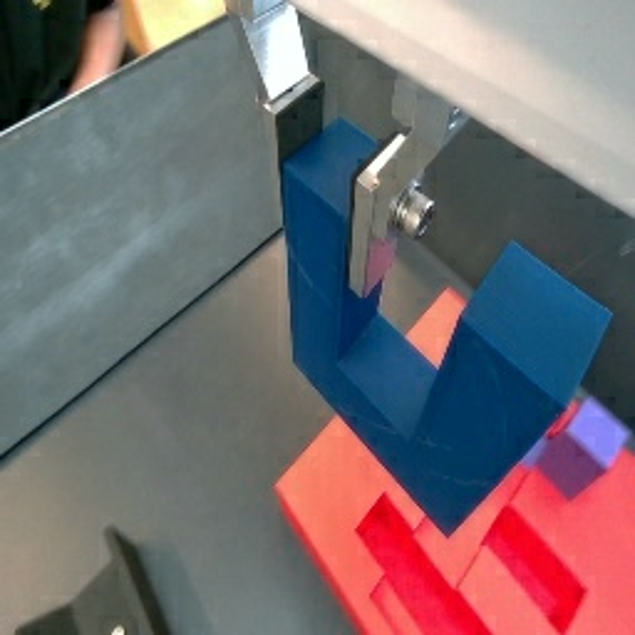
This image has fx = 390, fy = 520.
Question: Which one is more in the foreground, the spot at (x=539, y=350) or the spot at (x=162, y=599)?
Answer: the spot at (x=539, y=350)

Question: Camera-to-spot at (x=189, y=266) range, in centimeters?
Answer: 47.0 cm

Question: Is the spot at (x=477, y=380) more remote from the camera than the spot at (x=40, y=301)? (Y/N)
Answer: N

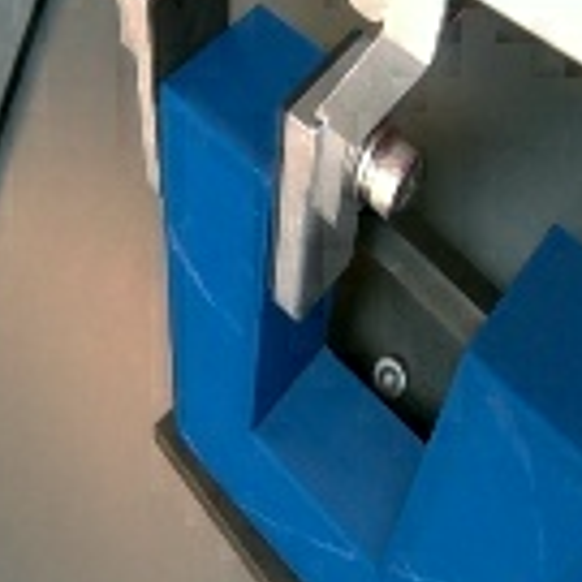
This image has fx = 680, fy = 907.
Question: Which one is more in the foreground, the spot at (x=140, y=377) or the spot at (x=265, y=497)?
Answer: the spot at (x=265, y=497)

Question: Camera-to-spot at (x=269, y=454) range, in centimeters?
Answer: 17.2 cm

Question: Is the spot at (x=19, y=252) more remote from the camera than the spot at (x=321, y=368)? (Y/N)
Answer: Y

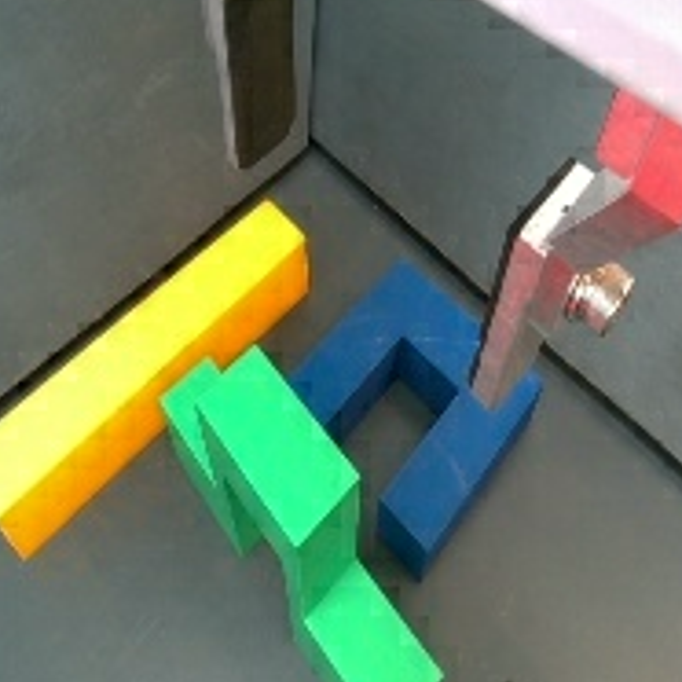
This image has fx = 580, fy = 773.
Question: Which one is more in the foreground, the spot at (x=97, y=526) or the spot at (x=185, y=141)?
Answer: the spot at (x=97, y=526)

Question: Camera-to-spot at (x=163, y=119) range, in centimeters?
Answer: 37.1 cm

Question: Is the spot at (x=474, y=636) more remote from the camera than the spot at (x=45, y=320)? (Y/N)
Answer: N

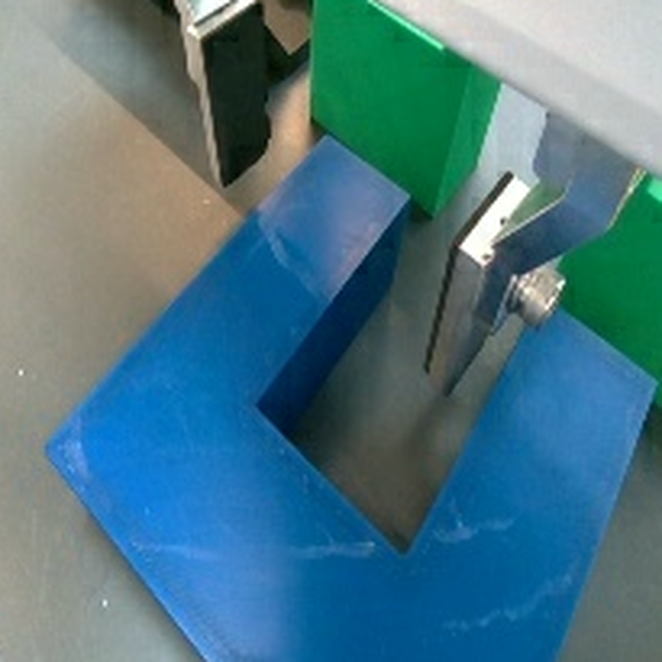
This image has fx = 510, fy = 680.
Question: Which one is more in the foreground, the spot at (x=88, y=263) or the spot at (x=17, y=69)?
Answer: the spot at (x=88, y=263)

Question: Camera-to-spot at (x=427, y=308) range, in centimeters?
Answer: 16.5 cm

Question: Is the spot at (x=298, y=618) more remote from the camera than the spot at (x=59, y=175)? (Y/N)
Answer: N

